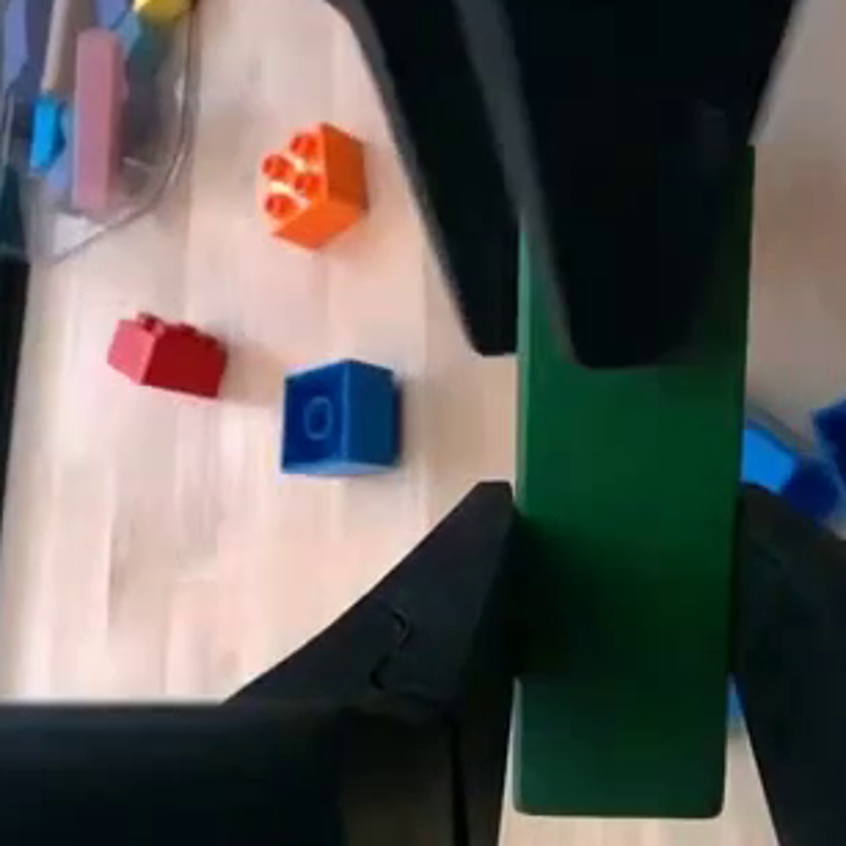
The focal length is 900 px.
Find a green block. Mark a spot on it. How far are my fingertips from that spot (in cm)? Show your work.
Where the fingertips would meet: pixel (616, 539), depth ≈ 11.0 cm
Green block: pixel (626, 483), depth ≈ 9.3 cm
Ahead = object depth - fingertip depth = 9.3 - 11.0 = -1.7 cm
Right of the fingertips ≈ 0.0 cm
Down from the fingertips ≈ -0.9 cm
Distance = √(ahead² + right² + down²) = √((-1.7)² + 0.0² + (-0.9)²) = 1.9 cm
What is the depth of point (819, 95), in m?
0.215
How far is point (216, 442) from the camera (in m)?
0.346
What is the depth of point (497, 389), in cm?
26.2
